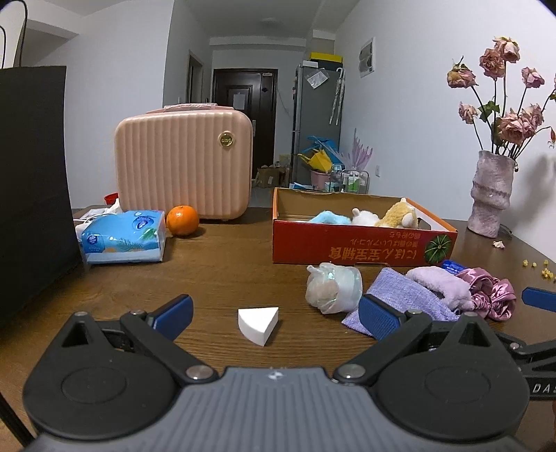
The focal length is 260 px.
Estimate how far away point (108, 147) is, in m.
2.35
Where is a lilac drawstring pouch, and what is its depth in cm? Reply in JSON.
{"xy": [407, 301], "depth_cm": 24.5}
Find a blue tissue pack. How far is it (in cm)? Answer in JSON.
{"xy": [123, 236], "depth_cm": 34.3}
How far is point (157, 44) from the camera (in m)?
1.98
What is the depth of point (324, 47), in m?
2.97
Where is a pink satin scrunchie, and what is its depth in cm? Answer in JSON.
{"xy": [490, 292], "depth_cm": 25.4}
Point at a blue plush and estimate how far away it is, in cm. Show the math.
Pixel: (328, 218)
Edge pixels: (314, 216), (349, 218)
Span in the image = √((349 − 314)² + (218 − 216)²) = 35 px
Real span ≈ 5.4 cm
Distance = focal length × real span ÷ span in the image = 260 × 5.4 ÷ 35 = 40.1 cm
